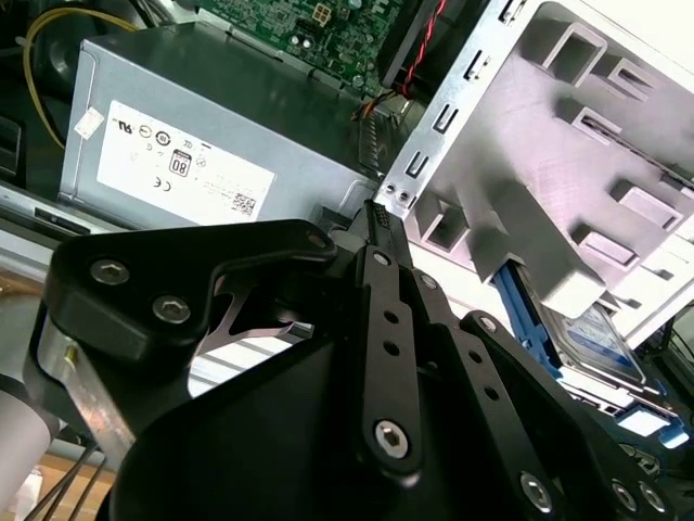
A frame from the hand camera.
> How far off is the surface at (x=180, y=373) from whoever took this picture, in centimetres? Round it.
The camera is 8 centimetres from the surface at (x=180, y=373).
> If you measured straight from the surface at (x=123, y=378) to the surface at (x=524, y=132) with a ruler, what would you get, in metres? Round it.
I get 0.34 metres.
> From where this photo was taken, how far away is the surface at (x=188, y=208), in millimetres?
Close to 213 millimetres.
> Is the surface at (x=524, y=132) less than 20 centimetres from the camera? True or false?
False.
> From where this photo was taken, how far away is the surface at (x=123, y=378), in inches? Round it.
Looks like 3 inches.
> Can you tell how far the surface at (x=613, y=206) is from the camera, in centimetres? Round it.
About 37 centimetres from the camera.
